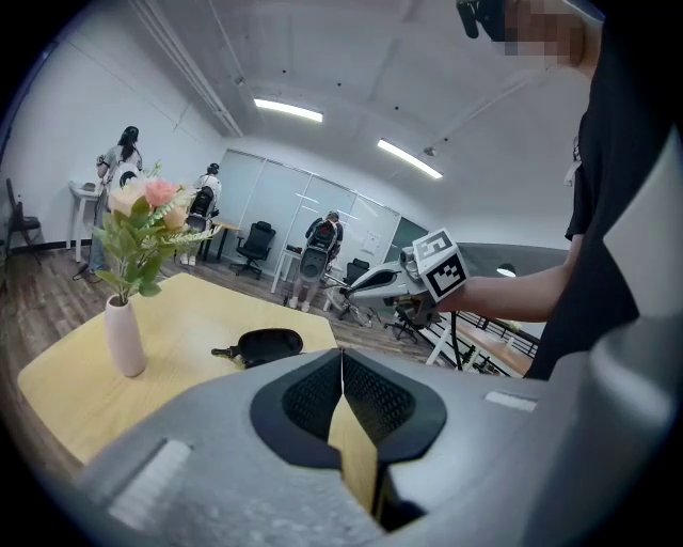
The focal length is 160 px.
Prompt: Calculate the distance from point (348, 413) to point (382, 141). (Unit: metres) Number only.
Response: 3.06

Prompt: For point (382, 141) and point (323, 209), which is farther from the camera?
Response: point (323, 209)

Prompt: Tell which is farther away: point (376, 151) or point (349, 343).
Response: point (376, 151)

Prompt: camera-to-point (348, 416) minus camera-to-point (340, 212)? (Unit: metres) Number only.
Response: -3.20

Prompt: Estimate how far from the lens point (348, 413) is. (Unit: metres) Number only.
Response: 0.27

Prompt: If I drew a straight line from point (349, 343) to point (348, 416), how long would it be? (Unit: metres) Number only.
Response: 1.87

